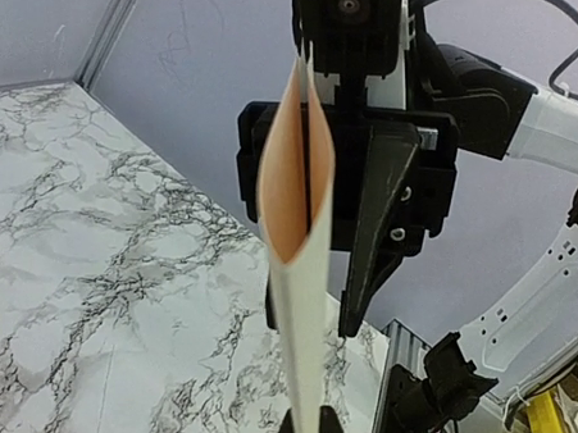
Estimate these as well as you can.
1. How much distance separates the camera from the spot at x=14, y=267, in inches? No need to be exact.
14 inches.
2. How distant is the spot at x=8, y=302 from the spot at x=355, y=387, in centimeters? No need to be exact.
42 centimeters.
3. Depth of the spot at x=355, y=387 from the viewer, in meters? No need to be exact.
0.53 meters.
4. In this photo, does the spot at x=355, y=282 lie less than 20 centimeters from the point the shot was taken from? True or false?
True.
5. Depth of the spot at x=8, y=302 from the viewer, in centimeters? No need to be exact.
34 centimeters.
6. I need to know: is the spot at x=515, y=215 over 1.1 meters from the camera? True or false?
False.
